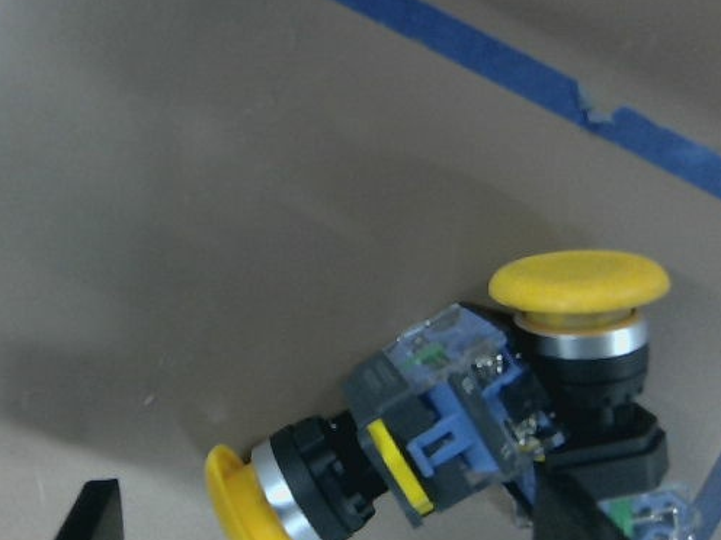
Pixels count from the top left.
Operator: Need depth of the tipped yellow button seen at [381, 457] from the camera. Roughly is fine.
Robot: About 149 mm from the camera.
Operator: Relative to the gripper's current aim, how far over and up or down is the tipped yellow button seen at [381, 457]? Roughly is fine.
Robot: Just 12 mm to the right and 13 mm up.
